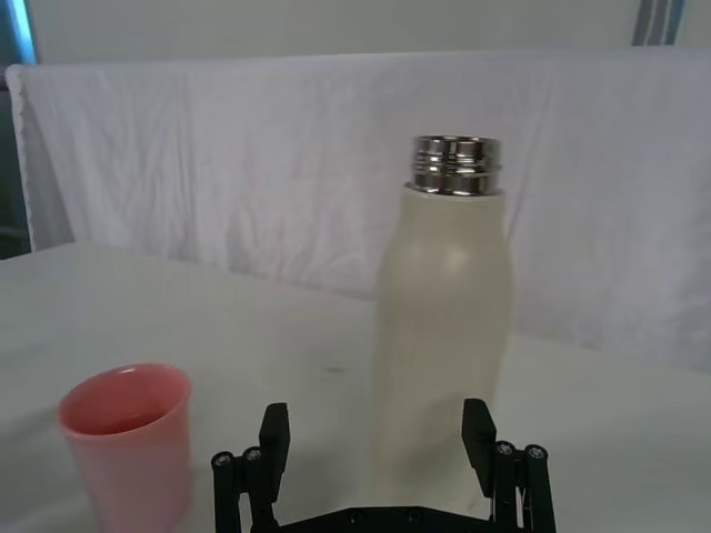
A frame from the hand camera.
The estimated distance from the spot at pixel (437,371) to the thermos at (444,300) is four centimetres.
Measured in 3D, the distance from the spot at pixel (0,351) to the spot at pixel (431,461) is forty-seven centimetres.
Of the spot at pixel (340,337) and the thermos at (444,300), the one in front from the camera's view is the thermos at (444,300).
